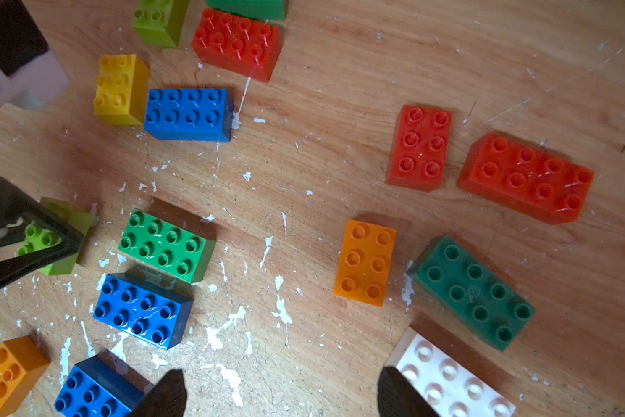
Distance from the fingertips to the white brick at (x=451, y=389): 0.129 m.
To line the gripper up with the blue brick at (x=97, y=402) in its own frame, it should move 0.134 m to the left and 0.109 m down.
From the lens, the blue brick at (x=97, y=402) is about 0.202 m away.
